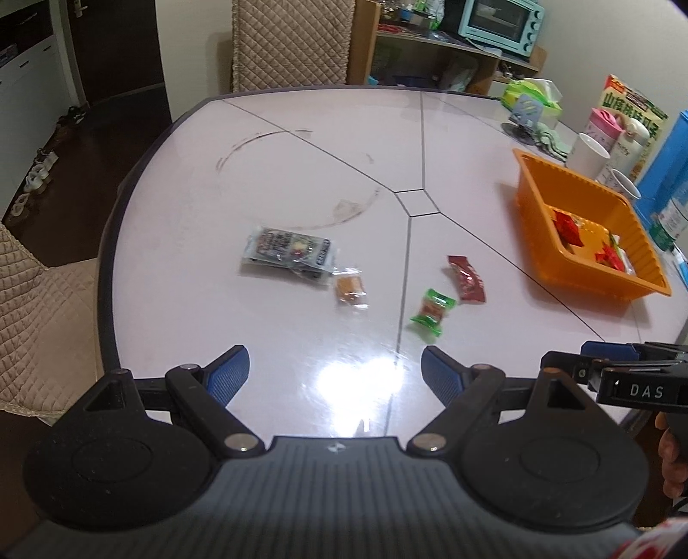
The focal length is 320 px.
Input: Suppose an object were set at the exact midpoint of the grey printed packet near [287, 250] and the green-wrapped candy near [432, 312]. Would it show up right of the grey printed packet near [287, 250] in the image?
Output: yes
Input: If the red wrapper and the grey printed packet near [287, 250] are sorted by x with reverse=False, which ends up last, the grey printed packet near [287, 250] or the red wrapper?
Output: the red wrapper
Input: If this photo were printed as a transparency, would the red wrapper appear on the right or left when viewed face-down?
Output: left
